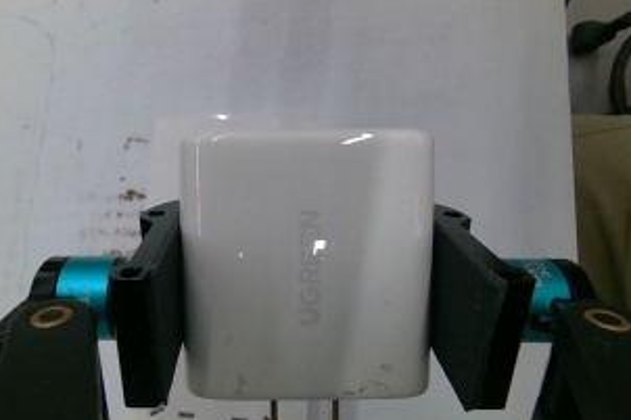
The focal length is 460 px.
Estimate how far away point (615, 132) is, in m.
0.36
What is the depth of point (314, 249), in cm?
7.3
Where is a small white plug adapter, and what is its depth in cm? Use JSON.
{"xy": [310, 205], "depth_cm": 7.3}
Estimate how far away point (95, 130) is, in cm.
27.2
